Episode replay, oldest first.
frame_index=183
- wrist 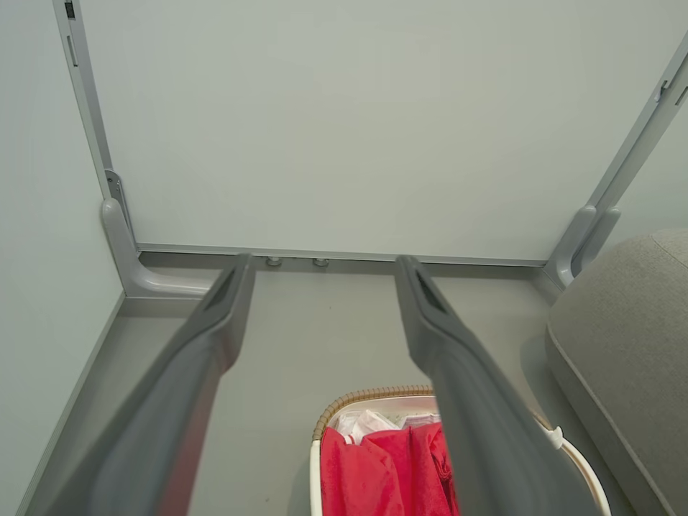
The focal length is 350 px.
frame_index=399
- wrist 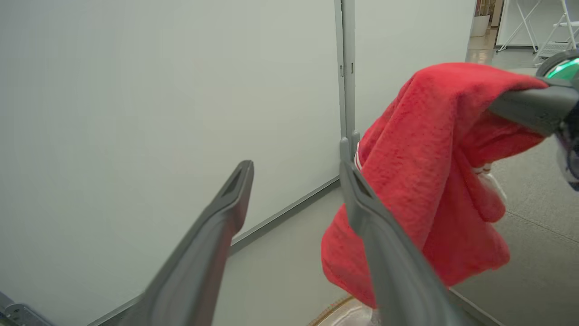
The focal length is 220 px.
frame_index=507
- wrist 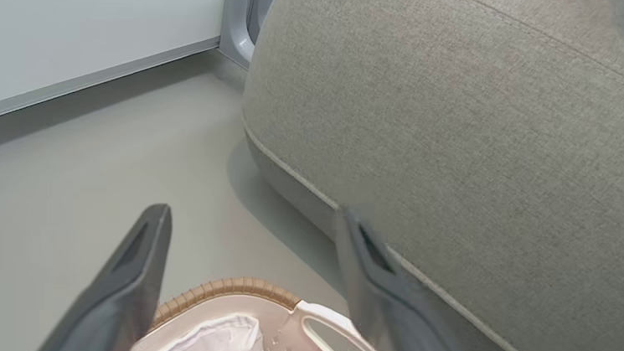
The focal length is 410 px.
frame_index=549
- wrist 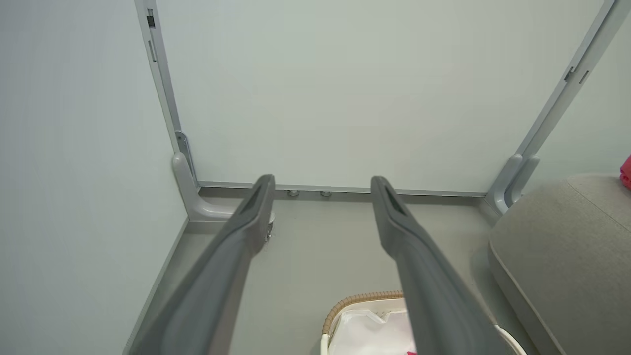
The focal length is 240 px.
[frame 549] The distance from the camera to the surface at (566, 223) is 41 cm.
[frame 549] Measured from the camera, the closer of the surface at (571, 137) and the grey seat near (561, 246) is the grey seat near (561, 246).
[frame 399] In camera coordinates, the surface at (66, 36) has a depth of 35 cm.
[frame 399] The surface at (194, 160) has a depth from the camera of 56 cm.
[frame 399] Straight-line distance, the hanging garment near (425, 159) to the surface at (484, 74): 6 cm.
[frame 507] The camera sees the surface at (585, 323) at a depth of 32 cm.
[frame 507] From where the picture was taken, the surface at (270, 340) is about 32 cm away.
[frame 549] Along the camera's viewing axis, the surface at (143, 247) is 41 cm out.
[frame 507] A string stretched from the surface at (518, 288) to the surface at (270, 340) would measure 20 cm.
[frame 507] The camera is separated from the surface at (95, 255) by 42 cm.
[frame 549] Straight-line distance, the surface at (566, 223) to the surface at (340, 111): 50 cm.
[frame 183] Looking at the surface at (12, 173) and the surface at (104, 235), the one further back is the surface at (104, 235).
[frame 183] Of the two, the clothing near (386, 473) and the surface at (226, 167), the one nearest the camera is the clothing near (386, 473).
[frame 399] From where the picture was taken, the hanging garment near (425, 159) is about 14 cm away.
